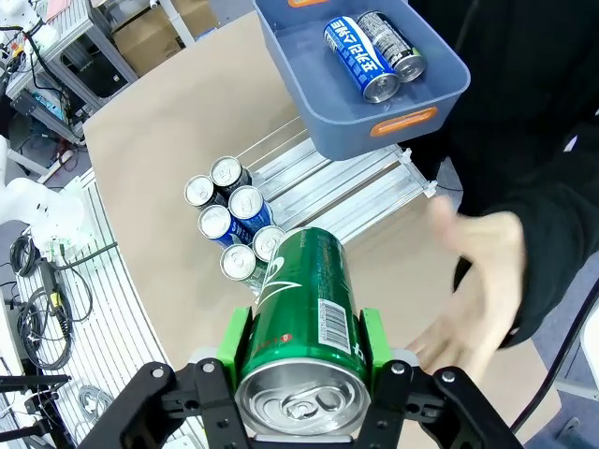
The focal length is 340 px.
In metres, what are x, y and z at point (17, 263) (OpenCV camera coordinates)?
(-0.952, 0.102, 0.854)

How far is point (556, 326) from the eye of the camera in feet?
4.18

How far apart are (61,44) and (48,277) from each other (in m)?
1.20

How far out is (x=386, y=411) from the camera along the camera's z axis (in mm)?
83

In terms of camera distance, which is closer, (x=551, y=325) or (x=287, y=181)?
(x=287, y=181)

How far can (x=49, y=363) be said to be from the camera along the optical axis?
2.478 feet

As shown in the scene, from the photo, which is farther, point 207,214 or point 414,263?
point 414,263

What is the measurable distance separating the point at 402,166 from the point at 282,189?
0.766 ft

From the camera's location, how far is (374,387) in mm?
103

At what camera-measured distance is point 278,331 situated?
112mm

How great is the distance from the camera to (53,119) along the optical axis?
1.55 metres

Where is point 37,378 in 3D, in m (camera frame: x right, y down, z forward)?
(-0.633, 0.353, 0.587)

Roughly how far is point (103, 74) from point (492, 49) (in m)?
2.06

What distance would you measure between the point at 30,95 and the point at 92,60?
1.777 feet

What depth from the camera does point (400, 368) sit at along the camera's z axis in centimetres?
10.1

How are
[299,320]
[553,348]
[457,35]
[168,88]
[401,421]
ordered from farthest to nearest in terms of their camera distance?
[553,348]
[168,88]
[457,35]
[299,320]
[401,421]

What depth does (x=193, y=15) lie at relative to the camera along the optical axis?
158.5cm

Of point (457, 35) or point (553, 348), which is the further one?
point (553, 348)

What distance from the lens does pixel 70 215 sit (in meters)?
0.79

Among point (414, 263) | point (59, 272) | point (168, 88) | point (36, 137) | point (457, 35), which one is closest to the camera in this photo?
point (457, 35)

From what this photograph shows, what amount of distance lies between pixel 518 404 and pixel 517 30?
2.032 ft

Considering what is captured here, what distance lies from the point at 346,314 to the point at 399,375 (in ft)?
0.12

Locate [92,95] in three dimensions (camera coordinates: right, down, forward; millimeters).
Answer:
(-1177, -787, 1562)
